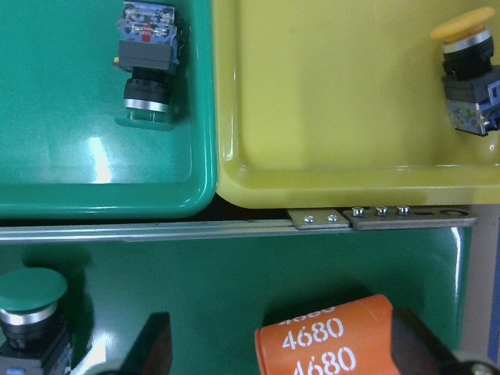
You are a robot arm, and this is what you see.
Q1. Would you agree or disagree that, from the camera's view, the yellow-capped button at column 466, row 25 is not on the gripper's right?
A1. disagree

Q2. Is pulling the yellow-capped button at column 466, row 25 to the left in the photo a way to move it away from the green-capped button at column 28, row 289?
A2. no

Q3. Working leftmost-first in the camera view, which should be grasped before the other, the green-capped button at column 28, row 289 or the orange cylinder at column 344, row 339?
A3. the green-capped button

